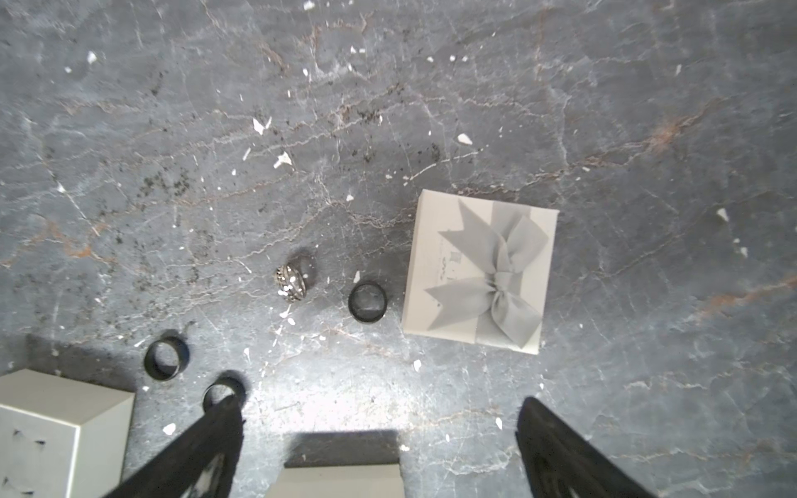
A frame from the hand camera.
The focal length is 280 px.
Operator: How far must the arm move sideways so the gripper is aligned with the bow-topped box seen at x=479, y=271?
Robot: Right 5.1 centimetres
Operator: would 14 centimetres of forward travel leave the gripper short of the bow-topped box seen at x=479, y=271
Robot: No
